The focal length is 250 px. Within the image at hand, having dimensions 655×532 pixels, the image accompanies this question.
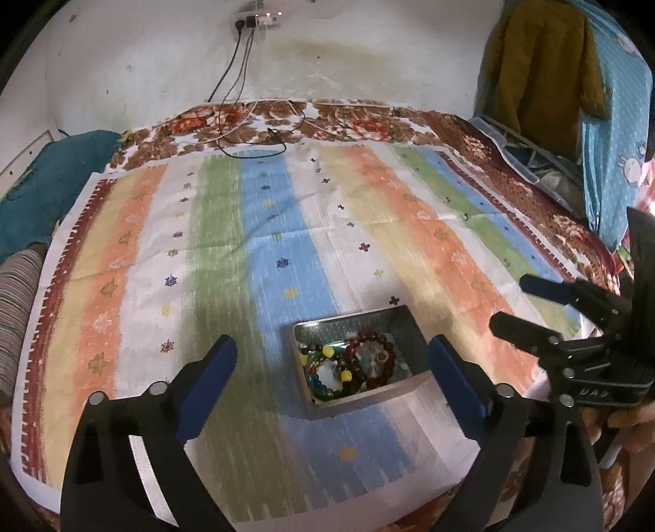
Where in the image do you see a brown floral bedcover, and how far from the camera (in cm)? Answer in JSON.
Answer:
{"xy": [368, 122], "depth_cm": 85.0}

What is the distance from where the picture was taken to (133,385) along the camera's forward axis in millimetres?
219

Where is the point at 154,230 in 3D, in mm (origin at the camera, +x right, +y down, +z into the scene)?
(-352, -78, 405)

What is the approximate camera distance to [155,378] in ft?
0.77

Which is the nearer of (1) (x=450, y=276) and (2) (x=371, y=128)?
(1) (x=450, y=276)

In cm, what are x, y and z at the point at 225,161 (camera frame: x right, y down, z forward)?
(-29.0, -29.4, 59.7)

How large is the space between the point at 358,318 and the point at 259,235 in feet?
0.80

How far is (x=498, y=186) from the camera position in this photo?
783 millimetres

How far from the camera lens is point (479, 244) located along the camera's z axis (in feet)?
1.64

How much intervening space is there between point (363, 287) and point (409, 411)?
19.5 centimetres

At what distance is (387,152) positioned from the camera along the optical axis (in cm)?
75.2

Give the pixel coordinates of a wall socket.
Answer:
(256, 20)

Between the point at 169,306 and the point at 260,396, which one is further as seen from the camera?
the point at 169,306

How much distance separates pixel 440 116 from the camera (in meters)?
0.98

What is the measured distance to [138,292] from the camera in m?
0.31

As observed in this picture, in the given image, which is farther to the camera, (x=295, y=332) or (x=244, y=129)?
(x=244, y=129)

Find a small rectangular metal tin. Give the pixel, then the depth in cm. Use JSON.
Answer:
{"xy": [403, 327], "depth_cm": 29.5}

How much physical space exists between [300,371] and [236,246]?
0.26 metres

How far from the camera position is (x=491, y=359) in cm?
30.9

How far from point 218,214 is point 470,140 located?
1.12 m
